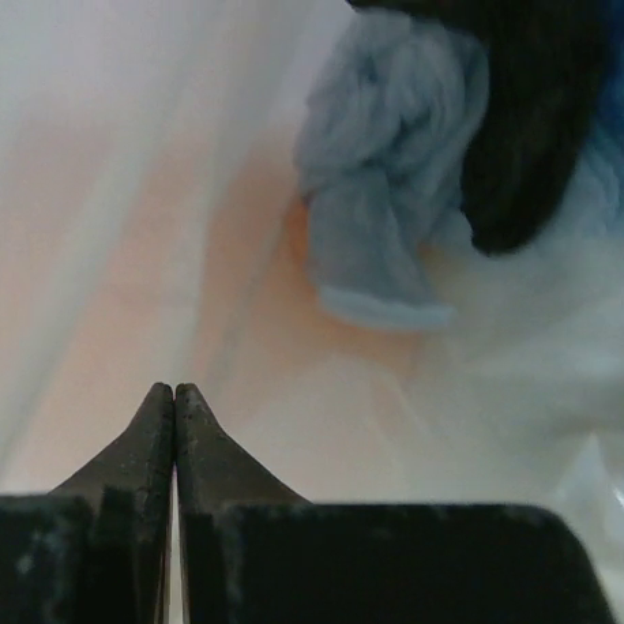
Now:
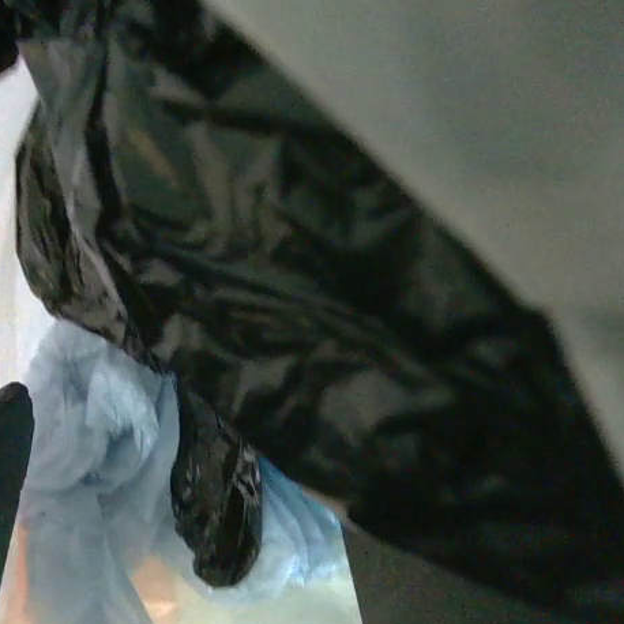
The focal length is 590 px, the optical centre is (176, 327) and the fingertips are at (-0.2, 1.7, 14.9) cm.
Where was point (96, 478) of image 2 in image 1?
[378, 163]
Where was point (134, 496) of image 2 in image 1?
[416, 181]
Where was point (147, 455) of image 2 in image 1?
[446, 133]
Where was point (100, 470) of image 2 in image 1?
[384, 156]
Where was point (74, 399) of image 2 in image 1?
[369, 84]
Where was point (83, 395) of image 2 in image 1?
[380, 80]
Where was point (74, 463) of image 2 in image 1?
[361, 145]
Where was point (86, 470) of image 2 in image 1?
[370, 154]
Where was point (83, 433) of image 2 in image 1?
[377, 115]
